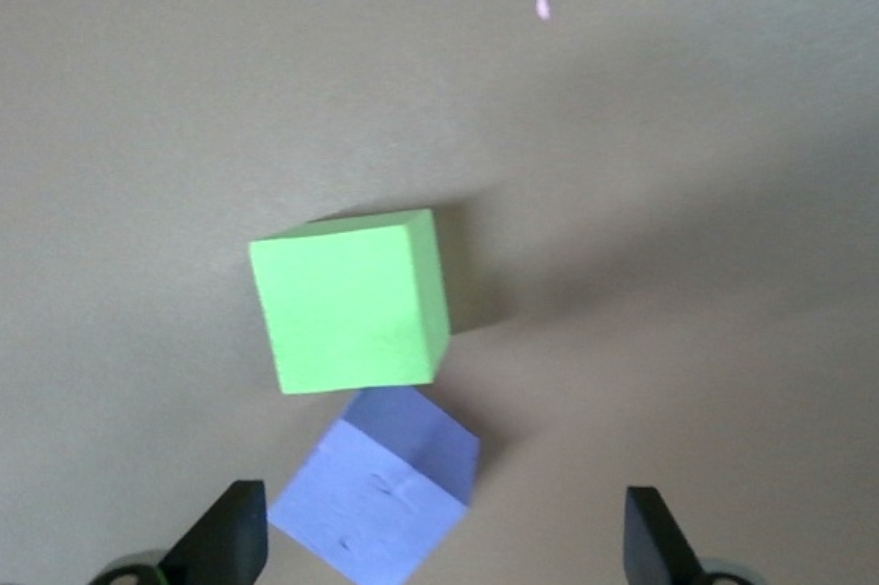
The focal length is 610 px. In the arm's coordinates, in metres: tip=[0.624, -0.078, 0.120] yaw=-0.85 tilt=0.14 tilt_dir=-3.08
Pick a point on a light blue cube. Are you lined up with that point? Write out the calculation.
Light blue cube: at (382, 488)
Going straight down, the gripper lands at: (484, 367)
Offset right in the image ≈ -0.036 m
Offset up in the image ≈ -0.031 m
Image right, in the arm's axes = (cos(yaw), sin(yaw)) = (cos(-0.85), sin(-0.85)) = (0.660, -0.751)
Image up, in the arm's axes = (-sin(yaw), cos(yaw)) = (0.751, 0.660)
Move = offset right × image right + offset up × image up = -0.036 × (0.660, -0.751) + (-0.031) × (0.751, 0.660) = (-0.047, 0.007) m
Goal = tip + move = (0.624, -0.078) + (-0.047, 0.007) = (0.577, -0.071) m
Distance to move = √((-0.047)² + 0.007²) = 0.048 m
Lined up (within 0.02 m)? 0.048 ≥ 0.02, so no
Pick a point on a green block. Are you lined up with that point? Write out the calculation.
Green block: at (351, 286)
Going straight down, the gripper lands at: (484, 367)
Offset right in the image ≈ -0.044 m
Offset up in the image ≈ 0.050 m
Image right, in the arm's axes = (cos(yaw), sin(yaw)) = (cos(-0.85), sin(-0.85)) = (0.660, -0.751)
Image up, in the arm's axes = (-sin(yaw), cos(yaw)) = (0.751, 0.660)
Move = offset right × image right + offset up × image up = -0.044 × (0.660, -0.751) + 0.050 × (0.751, 0.660) = (0.009, 0.066) m
Goal = tip + move = (0.624, -0.078) + (0.009, 0.066) = (0.633, -0.012) m
Distance to move = √(0.009² + 0.066²) = 0.067 m
Lined up (within 0.02 m)? 0.067 ≥ 0.02, so no
